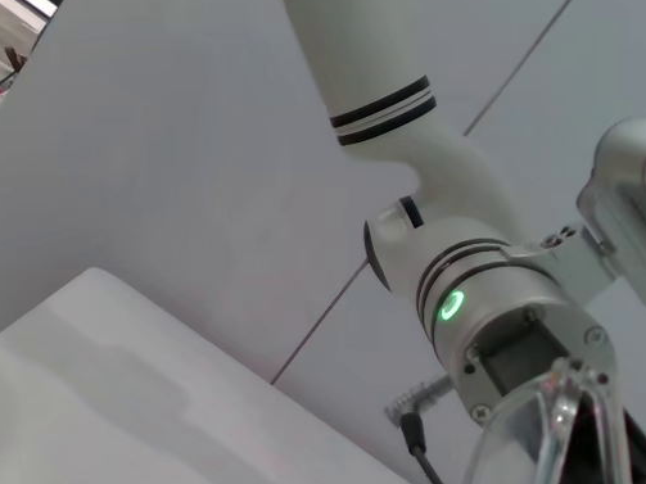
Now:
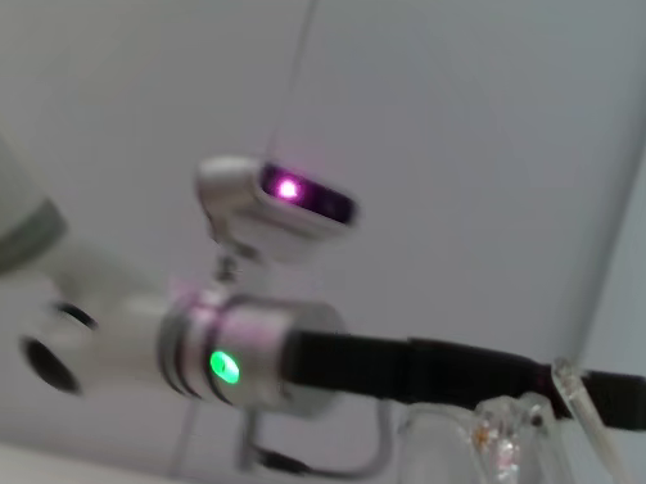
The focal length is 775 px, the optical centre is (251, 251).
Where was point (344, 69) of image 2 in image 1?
[593, 48]
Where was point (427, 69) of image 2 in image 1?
out of view
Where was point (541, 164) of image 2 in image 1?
out of view
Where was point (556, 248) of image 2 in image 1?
out of view
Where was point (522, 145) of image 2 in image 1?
out of view
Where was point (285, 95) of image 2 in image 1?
[523, 52]
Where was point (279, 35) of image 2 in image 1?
out of view
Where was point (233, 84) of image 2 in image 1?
[476, 22]
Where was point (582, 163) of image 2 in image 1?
out of view
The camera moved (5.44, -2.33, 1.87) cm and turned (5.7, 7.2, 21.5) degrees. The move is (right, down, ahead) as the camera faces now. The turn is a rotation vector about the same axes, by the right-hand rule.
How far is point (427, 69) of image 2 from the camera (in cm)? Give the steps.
In image 1: out of view, so can't triangulate
Depth ≈ 73.9 cm
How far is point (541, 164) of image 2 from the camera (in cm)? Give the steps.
In image 1: out of view, so can't triangulate
Depth ≈ 76.6 cm
